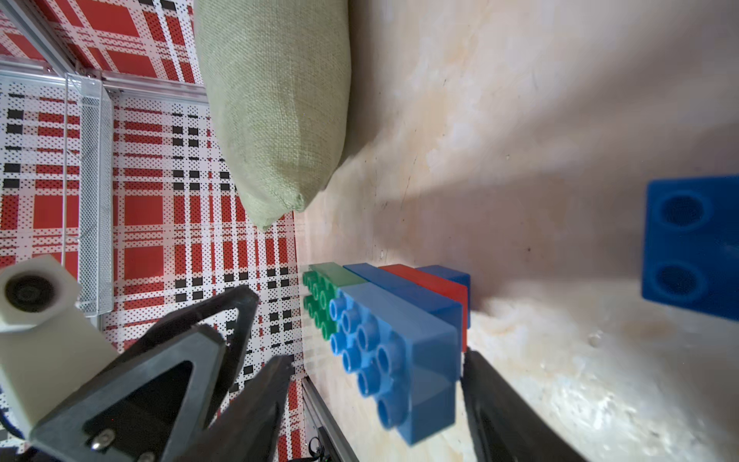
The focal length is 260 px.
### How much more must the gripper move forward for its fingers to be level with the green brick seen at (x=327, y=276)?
5.7 centimeters

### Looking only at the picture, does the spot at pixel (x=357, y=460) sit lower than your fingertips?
yes

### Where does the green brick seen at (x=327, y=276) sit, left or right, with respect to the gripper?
left

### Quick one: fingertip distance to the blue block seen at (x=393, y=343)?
2.1 centimeters

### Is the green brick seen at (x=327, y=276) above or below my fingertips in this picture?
above

